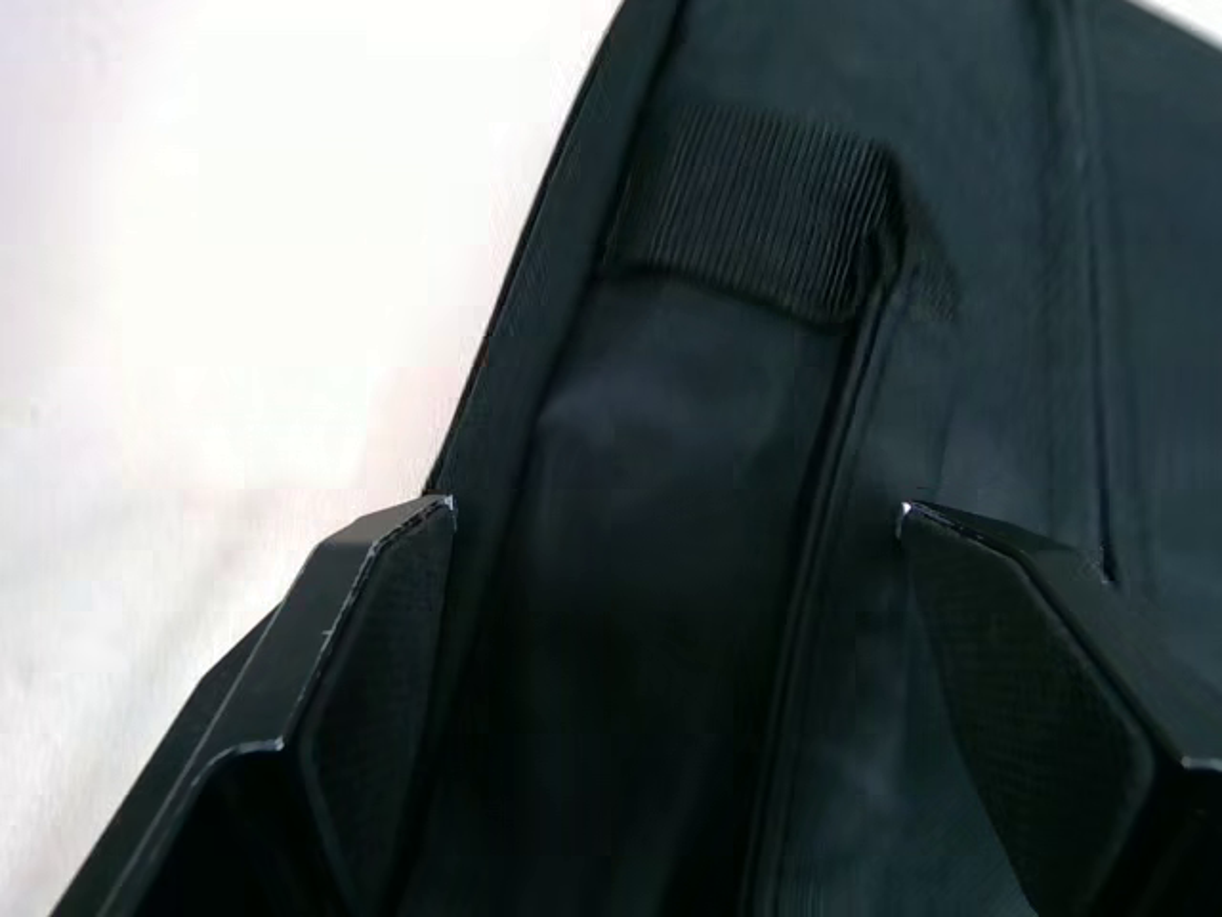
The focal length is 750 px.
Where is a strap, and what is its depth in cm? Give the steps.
Pixel: (764, 211)
Opposite edges: (629, 179), (881, 242)
Size in pixels = sqrt((881 - 629)^2 + (242 - 179)^2) = 260 px
Physical size: about 4.0 cm
Distance from the camera = focal length * physical size / size in pixels = 750 * 4.0 / 260 = 11.5 cm
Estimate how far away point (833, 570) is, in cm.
10.1
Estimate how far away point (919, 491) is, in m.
0.11
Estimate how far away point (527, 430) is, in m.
0.10
